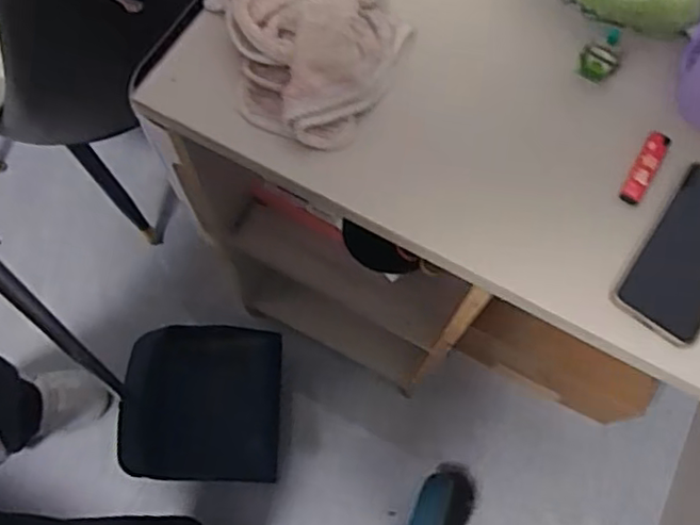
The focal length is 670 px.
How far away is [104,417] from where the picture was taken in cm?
123.4

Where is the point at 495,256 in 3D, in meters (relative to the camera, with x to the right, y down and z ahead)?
(0.124, -0.005, 0.557)

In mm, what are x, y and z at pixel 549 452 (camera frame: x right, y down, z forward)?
(363, 344, 1200)

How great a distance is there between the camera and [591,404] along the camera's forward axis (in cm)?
117.0

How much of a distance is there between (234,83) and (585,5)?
343mm

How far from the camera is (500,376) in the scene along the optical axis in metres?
1.233

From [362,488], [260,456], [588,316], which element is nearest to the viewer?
[588,316]

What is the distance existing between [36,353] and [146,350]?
27.5cm

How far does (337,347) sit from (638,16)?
0.746 metres

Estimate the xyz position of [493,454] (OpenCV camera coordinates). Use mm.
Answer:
(261, 346, 1203)

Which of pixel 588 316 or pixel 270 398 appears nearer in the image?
pixel 588 316

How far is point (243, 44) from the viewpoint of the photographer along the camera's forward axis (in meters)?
0.583

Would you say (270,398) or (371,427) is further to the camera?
(371,427)

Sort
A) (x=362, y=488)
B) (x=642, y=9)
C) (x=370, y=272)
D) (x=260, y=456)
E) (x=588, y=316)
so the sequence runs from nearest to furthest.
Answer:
1. (x=588, y=316)
2. (x=642, y=9)
3. (x=370, y=272)
4. (x=260, y=456)
5. (x=362, y=488)

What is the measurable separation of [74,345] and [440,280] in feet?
1.403

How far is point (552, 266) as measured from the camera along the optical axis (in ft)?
1.803

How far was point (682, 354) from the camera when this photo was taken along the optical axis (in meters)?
0.524

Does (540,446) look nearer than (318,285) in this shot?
No

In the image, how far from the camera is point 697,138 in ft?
1.917

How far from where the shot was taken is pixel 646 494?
1176mm

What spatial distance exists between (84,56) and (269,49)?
1.144ft

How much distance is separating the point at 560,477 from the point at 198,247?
0.842 metres

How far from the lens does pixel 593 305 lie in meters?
0.534
